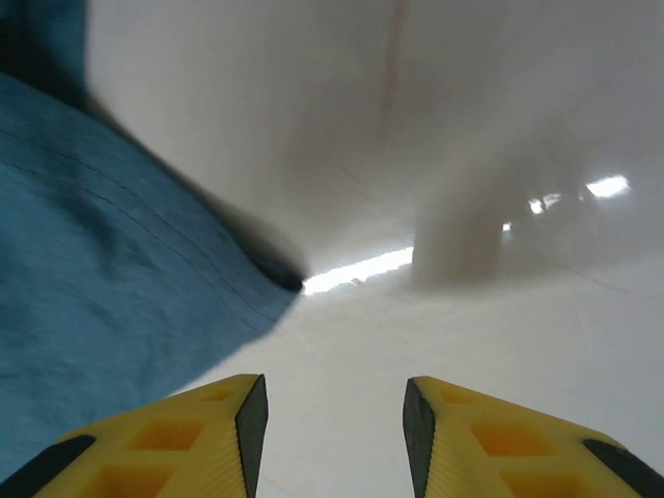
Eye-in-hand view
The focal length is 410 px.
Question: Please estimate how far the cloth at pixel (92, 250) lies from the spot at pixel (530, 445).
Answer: Approx. 12.1 centimeters

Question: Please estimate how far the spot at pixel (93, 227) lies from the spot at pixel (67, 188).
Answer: Approx. 1.3 centimeters

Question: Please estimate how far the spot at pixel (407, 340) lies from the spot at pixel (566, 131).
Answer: Approx. 6.8 centimeters

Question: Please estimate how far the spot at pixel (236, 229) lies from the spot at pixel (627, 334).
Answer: Approx. 10.5 centimeters

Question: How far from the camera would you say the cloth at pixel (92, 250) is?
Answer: Approx. 12.0 centimeters

